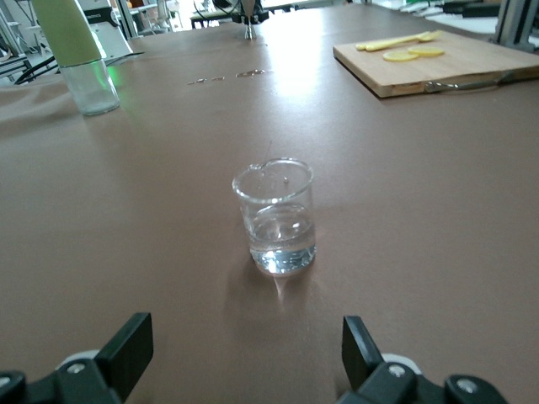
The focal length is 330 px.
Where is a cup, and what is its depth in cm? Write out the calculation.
Position in the image: (274, 189)
Edge pixels: (267, 161), (296, 271)
Apparent size = √((296 - 267)² + (271 - 161)²) = 114 px
Real size ≈ 7.3 cm
Depth = focal length × real size / apparent size = 330 × 7.3 / 114 = 21.1 cm
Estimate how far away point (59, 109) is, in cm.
63.2
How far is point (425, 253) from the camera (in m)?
0.207
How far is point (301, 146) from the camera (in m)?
0.359
